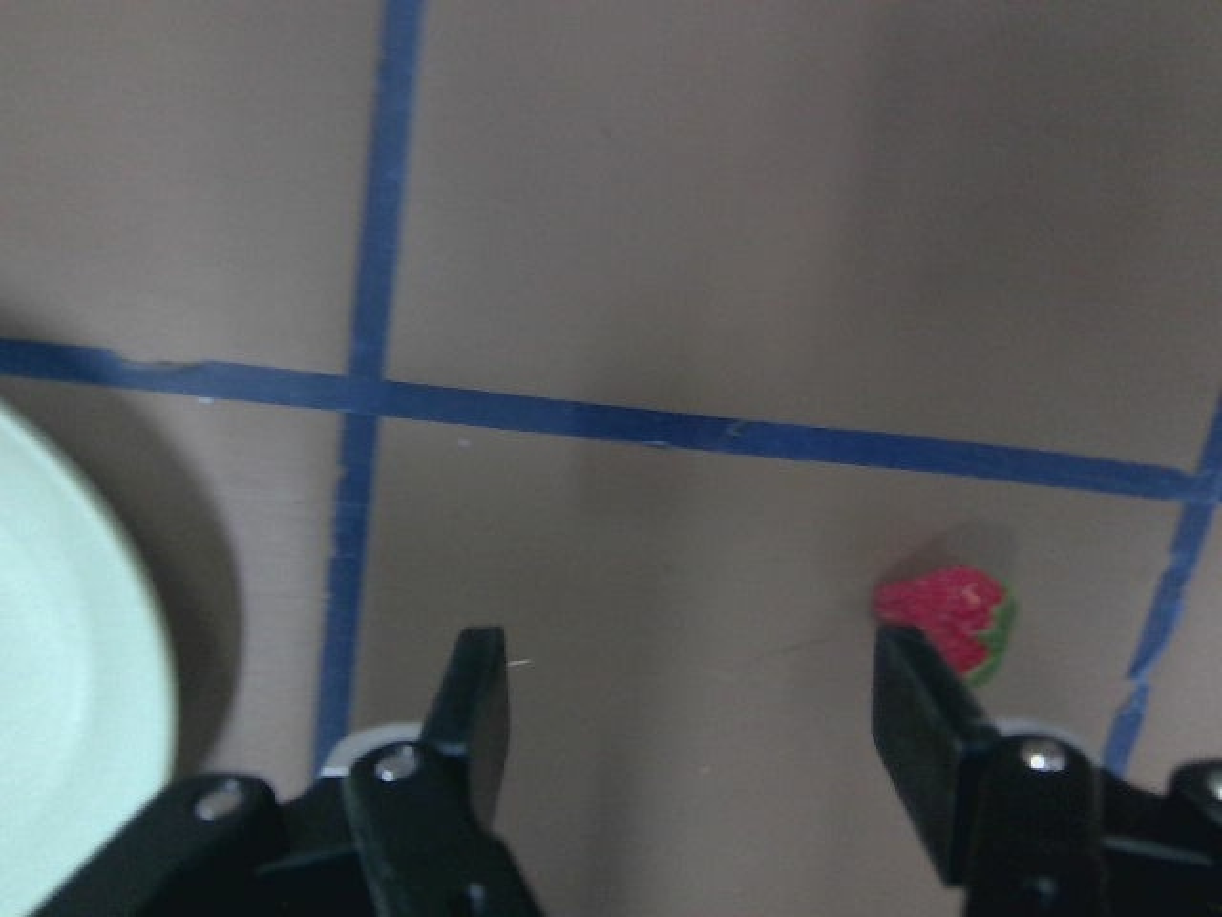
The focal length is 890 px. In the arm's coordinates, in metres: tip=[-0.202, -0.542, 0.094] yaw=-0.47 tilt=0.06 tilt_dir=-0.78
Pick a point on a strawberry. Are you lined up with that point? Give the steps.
Strawberry: at (961, 606)
Going straight down, the gripper lands at: (655, 523)
Gap right in the image ≈ 0.080 m
Gap up in the image ≈ -0.021 m
Image right, in the arm's axes = (cos(yaw), sin(yaw)) = (cos(-0.47), sin(-0.47)) = (0.892, -0.453)
Image up, in the arm's axes = (-sin(yaw), cos(yaw)) = (0.453, 0.892)
Move = gap right × image right + gap up × image up = 0.080 × (0.892, -0.453) + (-0.021) × (0.453, 0.892) = (0.062, -0.055) m
Goal = tip + move = (-0.202, -0.542) + (0.062, -0.055) = (-0.140, -0.597) m
Length of the move = √(0.062² + (-0.055)²) = 0.083 m
Lined up (within 0.02 m)? 0.083 ≥ 0.02, so no
